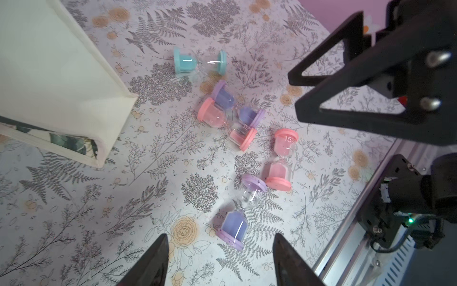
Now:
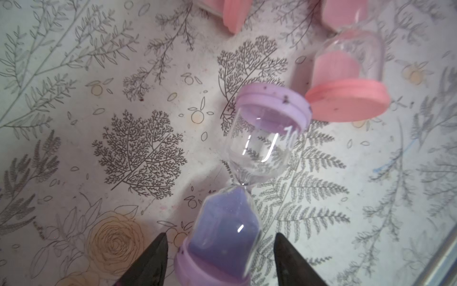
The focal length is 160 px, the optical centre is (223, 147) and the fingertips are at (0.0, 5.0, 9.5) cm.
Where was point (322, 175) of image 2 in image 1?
[273, 212]
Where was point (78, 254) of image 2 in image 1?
[167, 233]
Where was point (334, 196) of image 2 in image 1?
[277, 222]
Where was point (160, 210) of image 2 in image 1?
[205, 218]
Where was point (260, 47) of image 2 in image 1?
[251, 155]
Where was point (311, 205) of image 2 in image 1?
[268, 224]
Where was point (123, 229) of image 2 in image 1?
[188, 224]
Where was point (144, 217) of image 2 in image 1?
[198, 220]
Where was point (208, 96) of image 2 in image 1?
[229, 172]
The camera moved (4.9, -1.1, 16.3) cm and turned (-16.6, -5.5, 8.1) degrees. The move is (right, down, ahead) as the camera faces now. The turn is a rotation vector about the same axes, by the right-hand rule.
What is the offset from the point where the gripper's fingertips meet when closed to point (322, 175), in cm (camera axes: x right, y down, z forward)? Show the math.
In image 1: (273, 212)
Lens distortion: small
With the camera's turn undone = (273, 212) rotated by (16.6, 5.5, -8.1) degrees = (292, 156)
Disparity in x = 292 − 322 = -30 px
Pixels from centre = 292 − 223 = 69 px
Depth = (focal length × move right − pixels from centre × move ahead) ÷ disparity = (160 × 4.9 − 69 × 16.3) ÷ (-30) = (784 − 1124.7) ÷ (-30) = -340.7 ÷ (-30) = 11.4 cm
Right of the camera ≈ 7.1 cm
Down from the camera ≈ 1.8 cm
Offset = (right, down, depth) − fingertips = (7.1, 1.8, 11.4) − (0.0, 5.0, 9.5) = (7.1, -3.2, 1.9) cm
Between the fingers? no
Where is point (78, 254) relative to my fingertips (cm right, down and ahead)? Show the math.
In image 1: (167, 233)
Lens distortion: small
With the camera's turn undone = (167, 233) rotated by (16.6, 5.5, -8.1) degrees = (197, 184)
Disparity in x = 197 − 78 = 119 px
Pixels from centre = 197 − 223 = -26 px
Depth = (focal length × move right − pixels from centre × move ahead) ÷ disparity = (160 × 4.9 − (-26) × 16.3) ÷ 119 = (784 − (-423.8)) ÷ 119 = 1207.8 ÷ 119 = 10.1 cm
Right of the camera ≈ -9.1 cm
Down from the camera ≈ 6.3 cm
Offset = (right, down, depth) − fingertips = (-9.1, 6.3, 10.1) − (0.0, 5.0, 9.5) = (-9.1, 1.3, 0.6) cm
Between the fingers? no
